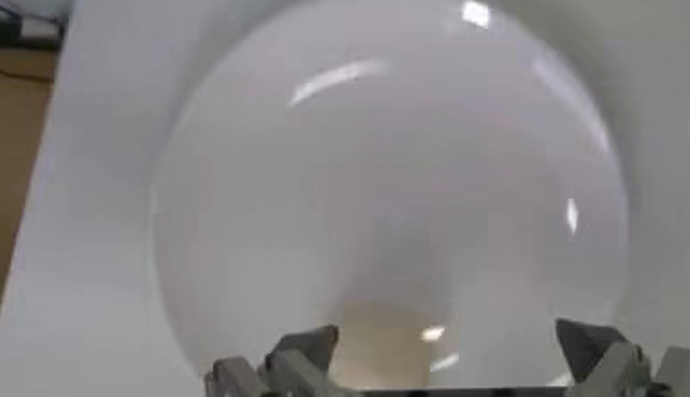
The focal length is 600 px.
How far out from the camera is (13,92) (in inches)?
44.62

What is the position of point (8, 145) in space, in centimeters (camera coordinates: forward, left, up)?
(114.1, 58.4, 9.3)

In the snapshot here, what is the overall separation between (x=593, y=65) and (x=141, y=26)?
0.309 m

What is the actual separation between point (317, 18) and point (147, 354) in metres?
0.244

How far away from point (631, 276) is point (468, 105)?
0.180 metres

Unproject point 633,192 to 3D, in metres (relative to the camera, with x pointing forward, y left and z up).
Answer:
(0.420, -0.216, 0.005)

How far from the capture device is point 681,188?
42.1cm

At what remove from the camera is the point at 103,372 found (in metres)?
0.410

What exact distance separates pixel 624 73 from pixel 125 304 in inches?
15.05

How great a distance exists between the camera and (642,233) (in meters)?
0.421

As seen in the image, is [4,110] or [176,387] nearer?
[176,387]

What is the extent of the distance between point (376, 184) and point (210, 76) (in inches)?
4.93

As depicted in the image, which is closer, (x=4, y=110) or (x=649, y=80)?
(x=649, y=80)

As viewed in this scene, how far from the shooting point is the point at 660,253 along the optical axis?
423 millimetres

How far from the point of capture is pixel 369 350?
16.30 inches

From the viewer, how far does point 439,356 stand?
417 millimetres

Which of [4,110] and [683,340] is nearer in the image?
[683,340]

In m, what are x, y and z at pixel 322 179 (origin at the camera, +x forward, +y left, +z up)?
(0.407, 0.013, 0.013)

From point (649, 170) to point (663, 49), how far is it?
0.300ft

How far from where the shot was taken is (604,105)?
1.366 ft

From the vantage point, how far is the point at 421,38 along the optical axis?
15.46 inches
